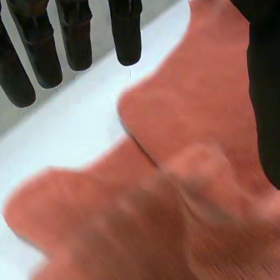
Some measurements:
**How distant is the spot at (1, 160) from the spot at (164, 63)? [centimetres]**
Around 33.9 centimetres.

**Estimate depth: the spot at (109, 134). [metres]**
0.425 metres or so.

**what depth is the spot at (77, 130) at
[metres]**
Around 0.484 metres.

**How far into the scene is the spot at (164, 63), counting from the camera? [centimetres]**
Around 50.2 centimetres.

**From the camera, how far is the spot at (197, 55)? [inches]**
It's roughly 19.0 inches from the lens.

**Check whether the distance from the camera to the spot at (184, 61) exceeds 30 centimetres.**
Yes.

